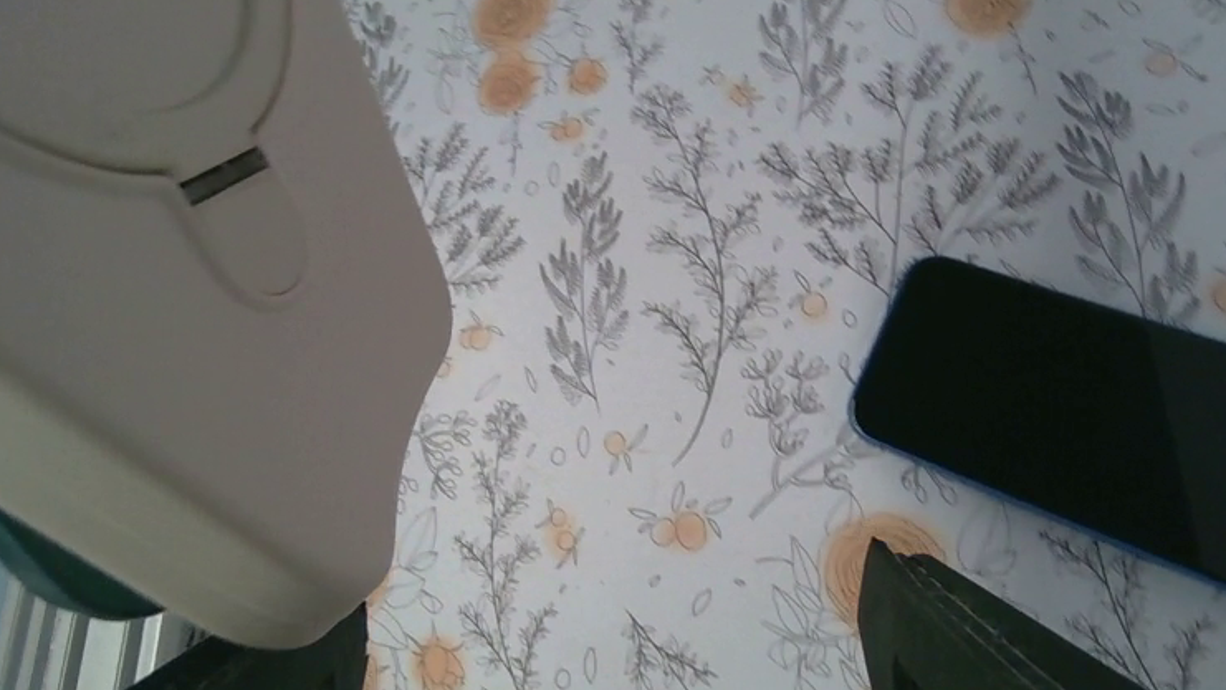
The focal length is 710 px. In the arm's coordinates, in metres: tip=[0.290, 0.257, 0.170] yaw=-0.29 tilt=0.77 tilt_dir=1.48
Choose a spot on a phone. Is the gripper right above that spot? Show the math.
Phone: pixel (1129, 424)
Where the gripper would land: (724, 586)
Offset right in the picture ≈ 0.128 m
Offset up in the picture ≈ 0.048 m
Picture right, in the arm's axes = (cos(yaw), sin(yaw)) = (cos(-0.29), sin(-0.29)) = (0.958, -0.286)
Picture up, in the arm's axes = (-sin(yaw), cos(yaw)) = (0.286, 0.958)
Move = offset right × picture right + offset up × picture up = 0.128 × (0.958, -0.286) + 0.048 × (0.286, 0.958) = (0.136, 0.009) m
Goal = tip + move = (0.290, 0.257) + (0.136, 0.009) = (0.426, 0.266) m
Distance to move = √(0.136² + 0.009²) = 0.136 m
Lined up (within 0.02 m)? 0.136 ≥ 0.02, so no
